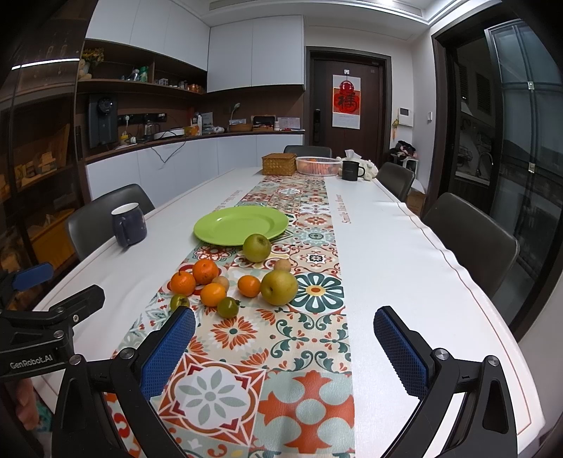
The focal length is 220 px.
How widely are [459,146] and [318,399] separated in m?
2.309

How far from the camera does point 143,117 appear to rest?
1316mm

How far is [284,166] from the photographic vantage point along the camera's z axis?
1.051 meters

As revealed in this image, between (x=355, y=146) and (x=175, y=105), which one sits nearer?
(x=175, y=105)

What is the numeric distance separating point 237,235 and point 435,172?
193.3 centimetres

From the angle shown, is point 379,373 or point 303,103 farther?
point 303,103

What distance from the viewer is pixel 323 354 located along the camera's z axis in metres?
0.217

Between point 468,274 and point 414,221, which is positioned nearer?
point 468,274

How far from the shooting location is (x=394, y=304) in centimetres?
28.4

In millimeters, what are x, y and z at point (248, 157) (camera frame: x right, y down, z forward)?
(-368, -866, 2078)

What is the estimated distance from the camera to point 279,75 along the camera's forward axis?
162.8 cm

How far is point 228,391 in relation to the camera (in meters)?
0.175

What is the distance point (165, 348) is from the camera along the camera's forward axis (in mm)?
75

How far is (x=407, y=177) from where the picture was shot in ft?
2.601

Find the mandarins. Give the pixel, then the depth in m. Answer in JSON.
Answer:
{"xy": [183, 283], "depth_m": 0.283}

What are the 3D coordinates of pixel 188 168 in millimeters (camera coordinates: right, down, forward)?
(-780, -602, 1573)

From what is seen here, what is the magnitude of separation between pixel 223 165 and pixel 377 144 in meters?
1.780

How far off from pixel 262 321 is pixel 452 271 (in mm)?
385
